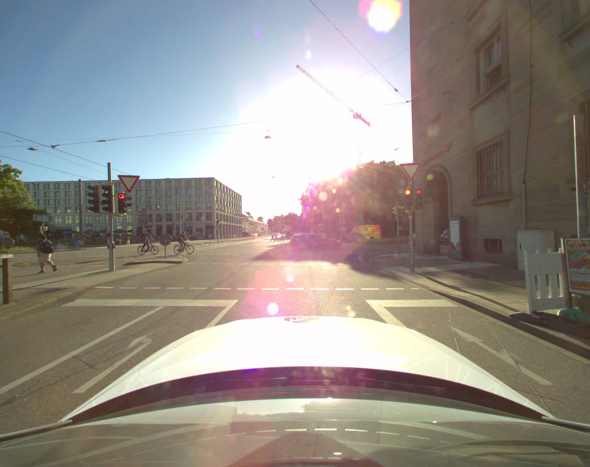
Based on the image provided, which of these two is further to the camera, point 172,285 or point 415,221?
point 415,221

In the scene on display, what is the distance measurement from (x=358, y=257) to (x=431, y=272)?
20.2 ft

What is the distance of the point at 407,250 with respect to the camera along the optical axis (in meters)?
18.0

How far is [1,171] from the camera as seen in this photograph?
39.7 meters

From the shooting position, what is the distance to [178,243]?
57.1 feet

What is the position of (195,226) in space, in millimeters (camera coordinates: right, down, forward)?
(-35765, -2120, 76353)

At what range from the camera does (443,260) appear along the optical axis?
1003cm

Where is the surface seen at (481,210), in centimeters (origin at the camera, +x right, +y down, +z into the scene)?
(755, -87, 915)

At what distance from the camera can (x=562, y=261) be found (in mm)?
3669

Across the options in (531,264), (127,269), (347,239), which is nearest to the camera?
(531,264)

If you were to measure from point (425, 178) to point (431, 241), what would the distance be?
376cm

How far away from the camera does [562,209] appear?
20.5 ft

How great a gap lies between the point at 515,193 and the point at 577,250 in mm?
5384

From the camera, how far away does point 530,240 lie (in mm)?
6887

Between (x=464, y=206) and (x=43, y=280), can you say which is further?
(x=464, y=206)

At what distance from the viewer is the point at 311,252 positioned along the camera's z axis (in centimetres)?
1779

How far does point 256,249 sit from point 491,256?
17.0 m

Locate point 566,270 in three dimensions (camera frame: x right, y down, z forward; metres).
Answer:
(4.38, 0.61, 3.61)

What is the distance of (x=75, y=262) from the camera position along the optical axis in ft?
44.0

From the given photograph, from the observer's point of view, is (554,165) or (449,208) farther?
(449,208)

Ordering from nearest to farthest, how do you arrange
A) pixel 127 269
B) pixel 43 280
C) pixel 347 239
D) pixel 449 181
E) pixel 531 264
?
pixel 531 264
pixel 43 280
pixel 127 269
pixel 449 181
pixel 347 239

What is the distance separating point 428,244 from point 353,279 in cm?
851

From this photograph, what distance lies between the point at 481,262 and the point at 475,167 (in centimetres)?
392
